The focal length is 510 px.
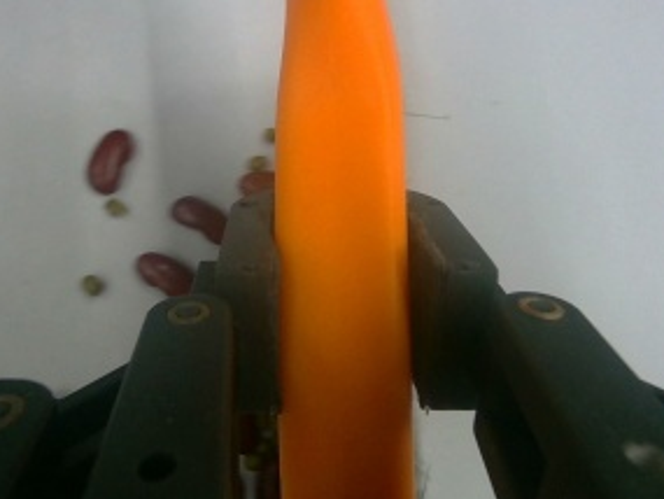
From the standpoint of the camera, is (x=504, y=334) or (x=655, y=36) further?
(x=655, y=36)

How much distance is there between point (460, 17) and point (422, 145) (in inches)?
2.01

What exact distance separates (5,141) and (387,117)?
97mm

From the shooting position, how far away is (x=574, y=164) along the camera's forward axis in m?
0.194

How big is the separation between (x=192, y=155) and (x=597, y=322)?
0.155 metres

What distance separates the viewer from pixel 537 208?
7.28 inches

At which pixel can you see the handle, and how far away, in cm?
[341,110], 7.6 cm

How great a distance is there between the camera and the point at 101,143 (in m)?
0.127

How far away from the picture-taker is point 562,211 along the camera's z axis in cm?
19.0

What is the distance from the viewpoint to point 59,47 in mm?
125

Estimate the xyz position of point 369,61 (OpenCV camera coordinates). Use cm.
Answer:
(0.6, -2.8, 7.6)

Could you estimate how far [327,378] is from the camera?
0.260 feet

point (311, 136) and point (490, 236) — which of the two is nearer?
point (311, 136)

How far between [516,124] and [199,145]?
4.47 inches

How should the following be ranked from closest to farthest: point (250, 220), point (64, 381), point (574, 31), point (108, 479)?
point (108, 479) → point (250, 220) → point (64, 381) → point (574, 31)

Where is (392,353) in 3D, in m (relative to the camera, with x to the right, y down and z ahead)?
(0.009, 0.016, 0.081)

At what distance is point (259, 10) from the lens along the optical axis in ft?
0.486

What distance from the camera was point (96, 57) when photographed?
128 mm
